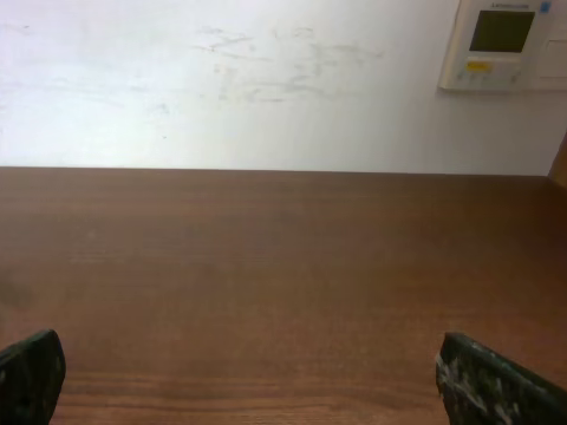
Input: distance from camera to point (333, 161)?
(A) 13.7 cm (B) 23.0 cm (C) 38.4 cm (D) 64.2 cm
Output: (D) 64.2 cm
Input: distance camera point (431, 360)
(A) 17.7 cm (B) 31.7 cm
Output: (B) 31.7 cm
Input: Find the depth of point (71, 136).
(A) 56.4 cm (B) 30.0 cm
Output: (A) 56.4 cm
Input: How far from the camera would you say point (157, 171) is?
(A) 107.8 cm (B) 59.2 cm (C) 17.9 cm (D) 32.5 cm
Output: (B) 59.2 cm
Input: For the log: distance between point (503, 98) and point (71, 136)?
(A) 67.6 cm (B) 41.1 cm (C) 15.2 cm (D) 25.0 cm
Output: (A) 67.6 cm
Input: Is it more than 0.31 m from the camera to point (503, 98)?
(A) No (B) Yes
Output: (B) Yes
